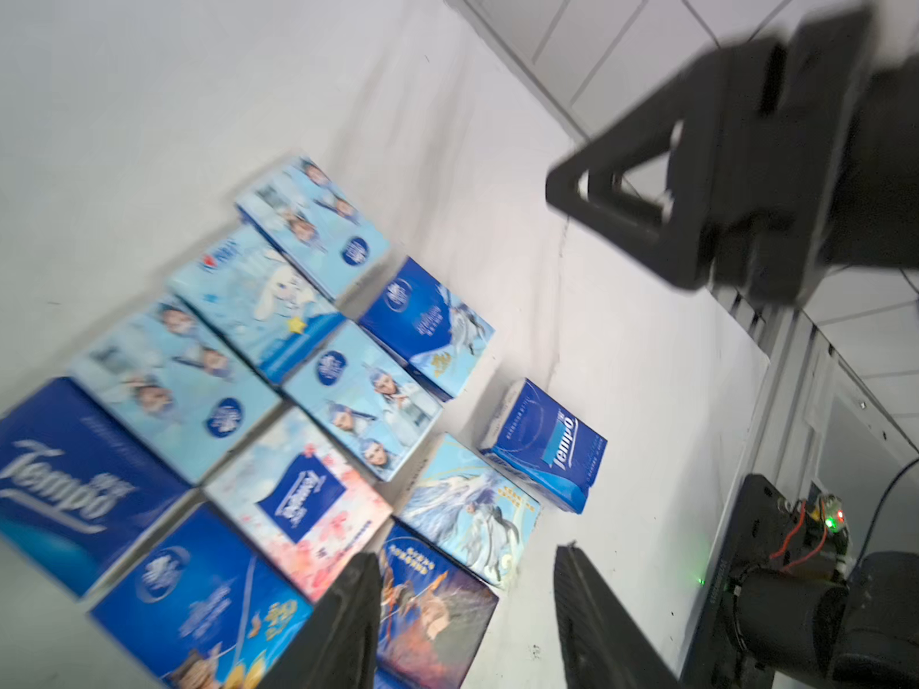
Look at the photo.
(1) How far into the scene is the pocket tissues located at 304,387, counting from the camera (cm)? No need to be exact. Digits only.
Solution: 19
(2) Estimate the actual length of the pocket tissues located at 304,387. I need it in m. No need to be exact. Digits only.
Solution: 0.07
